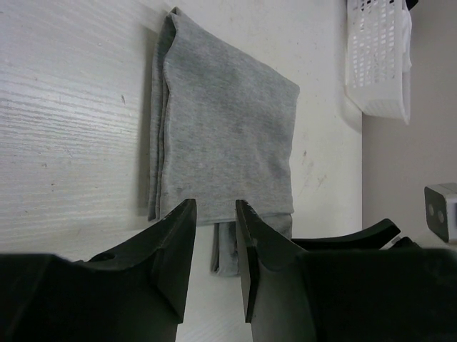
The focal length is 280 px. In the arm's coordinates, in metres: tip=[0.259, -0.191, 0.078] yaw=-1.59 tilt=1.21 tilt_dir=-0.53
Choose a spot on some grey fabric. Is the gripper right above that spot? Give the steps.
Grey fabric: at (223, 117)
Spot straight below the gripper: (139, 203)
Gap right in the image ~ 0.069 m
Gap up in the image ~ 0.071 m
Image right, in the arm's axes = (cos(yaw), sin(yaw)) = (cos(-1.59), sin(-1.59)) = (-0.019, -1.000)
Image up, in the arm's axes = (-sin(yaw), cos(yaw)) = (1.000, -0.019)
Move = gap right * image right + gap up * image up = 0.069 * (-0.019, -1.000) + 0.071 * (1.000, -0.019) = (0.070, -0.070) m
Goal = tip + move = (0.259, -0.191) + (0.070, -0.070) = (0.329, -0.261) m
Distance to move = sqrt(0.070**2 + (-0.070)**2) = 0.099 m
Lined up (within 0.02 m)? 0.099 >= 0.02, so no
